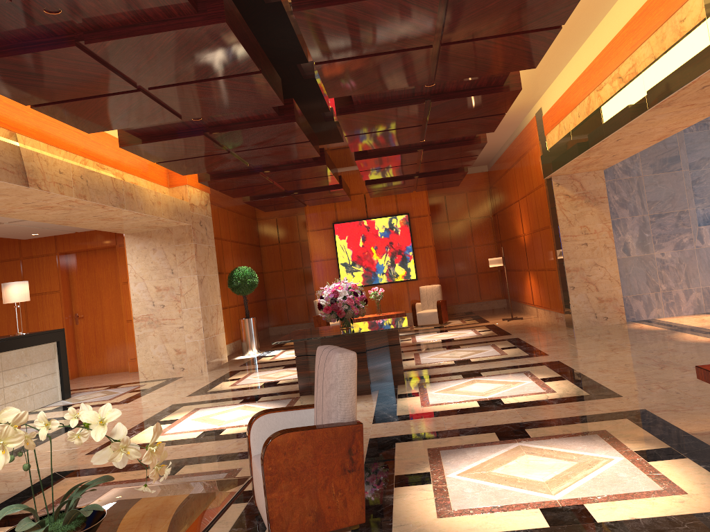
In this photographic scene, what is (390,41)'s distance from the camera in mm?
5099

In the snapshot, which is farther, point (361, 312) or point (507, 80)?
point (361, 312)

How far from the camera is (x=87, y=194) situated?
769cm

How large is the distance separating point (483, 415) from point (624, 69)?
441cm

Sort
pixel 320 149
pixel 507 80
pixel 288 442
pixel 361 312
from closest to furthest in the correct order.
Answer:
1. pixel 288 442
2. pixel 507 80
3. pixel 361 312
4. pixel 320 149

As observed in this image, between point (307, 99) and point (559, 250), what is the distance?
527 cm

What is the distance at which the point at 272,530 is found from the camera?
10.5 feet

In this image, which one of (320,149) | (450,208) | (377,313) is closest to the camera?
(320,149)

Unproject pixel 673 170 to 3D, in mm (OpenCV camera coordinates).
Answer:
(5688, -1276, 10969)

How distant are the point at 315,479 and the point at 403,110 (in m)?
5.01

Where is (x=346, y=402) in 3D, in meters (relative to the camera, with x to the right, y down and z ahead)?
(-0.05, 0.90, 3.45)

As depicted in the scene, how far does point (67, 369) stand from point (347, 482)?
325 inches

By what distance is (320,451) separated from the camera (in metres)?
3.30

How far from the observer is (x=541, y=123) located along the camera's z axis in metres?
11.2

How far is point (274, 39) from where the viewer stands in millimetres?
6972

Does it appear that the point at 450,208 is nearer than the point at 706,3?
No

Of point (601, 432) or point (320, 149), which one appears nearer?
point (601, 432)

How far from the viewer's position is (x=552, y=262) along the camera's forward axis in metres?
11.6

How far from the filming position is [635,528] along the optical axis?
2960 mm

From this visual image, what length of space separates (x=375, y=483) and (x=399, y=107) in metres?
4.44

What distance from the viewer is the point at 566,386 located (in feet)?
20.6

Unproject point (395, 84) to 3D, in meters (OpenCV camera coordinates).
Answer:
(0.42, -1.61, 6.30)

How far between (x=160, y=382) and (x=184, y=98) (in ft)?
20.7
